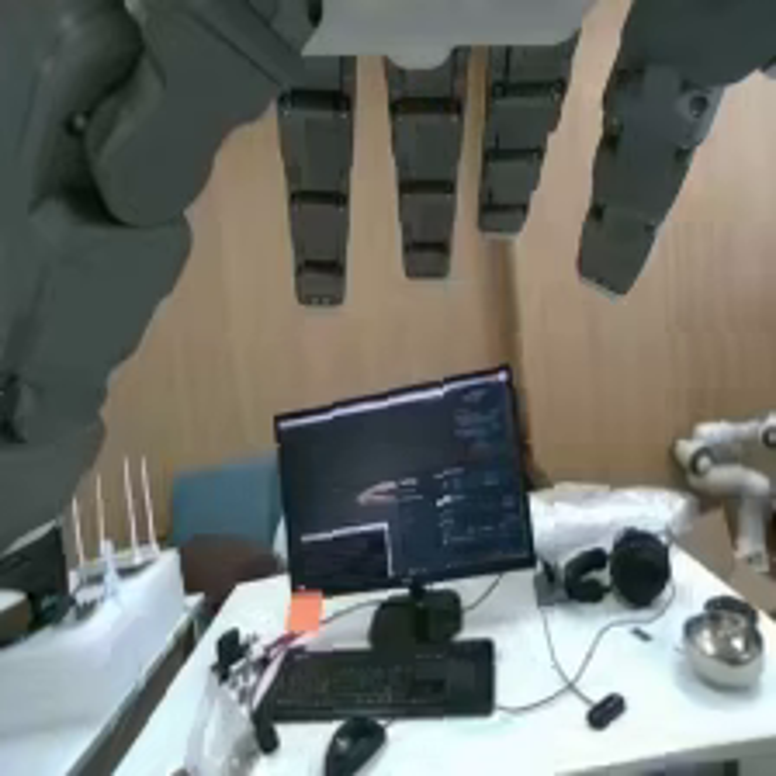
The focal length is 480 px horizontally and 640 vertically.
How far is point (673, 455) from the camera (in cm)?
255.4
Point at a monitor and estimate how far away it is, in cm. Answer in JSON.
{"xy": [420, 483], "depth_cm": 103.5}
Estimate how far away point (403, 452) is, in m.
1.044
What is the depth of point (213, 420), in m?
2.713
